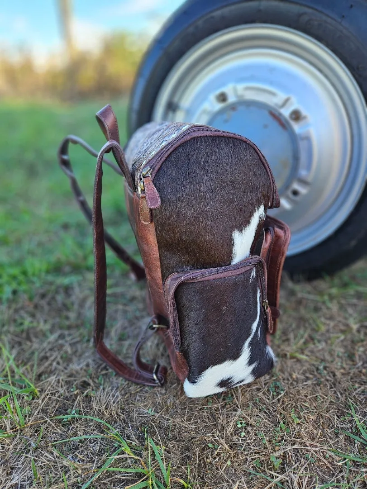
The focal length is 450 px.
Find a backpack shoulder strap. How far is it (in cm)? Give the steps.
Position in the image: (100, 295)
Opposite edges: (102, 149), (129, 379)
Apparent span = √((129 − 102)² + (379 − 149)²) = 232 px
True span ≈ 37.9 cm
Distance = focal length × true span / apparent span = 450 × 37.9 / 232 = 73.5 cm
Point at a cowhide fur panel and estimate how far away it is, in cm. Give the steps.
Position in the image: (210, 240)
Opposite edges: (206, 136), (220, 391)
Apparent span = √((220 − 206)² + (391 − 136)²) = 255 px
True span ≈ 35.2 cm
Distance = focal length × true span / apparent span = 450 × 35.2 / 255 = 62.1 cm
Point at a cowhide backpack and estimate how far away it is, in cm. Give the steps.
Position in the image: (193, 249)
Opposite edges: (162, 122), (224, 388)
Apparent span = √((224 − 162)² + (388 − 122)²) = 273 px
True span ≈ 38.4 cm
Distance = focal length × true span / apparent span = 450 × 38.4 / 273 = 63.3 cm
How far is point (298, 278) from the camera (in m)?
0.960
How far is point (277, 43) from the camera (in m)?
0.833
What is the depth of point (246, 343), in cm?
65.2
